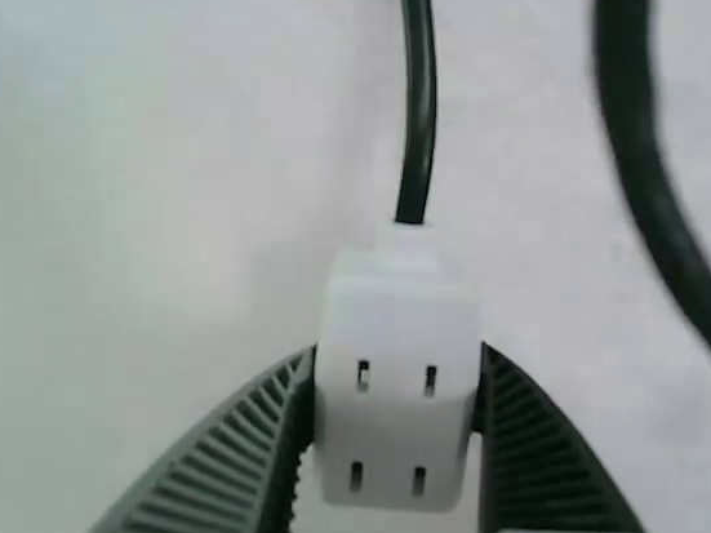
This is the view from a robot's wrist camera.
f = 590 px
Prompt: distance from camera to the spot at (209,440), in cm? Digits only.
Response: 9.7

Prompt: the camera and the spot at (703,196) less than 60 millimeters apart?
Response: no

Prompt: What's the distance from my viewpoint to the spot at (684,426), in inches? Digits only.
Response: 7.0

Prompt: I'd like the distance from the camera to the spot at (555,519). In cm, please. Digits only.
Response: 8.2

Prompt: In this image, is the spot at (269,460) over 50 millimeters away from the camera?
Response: yes

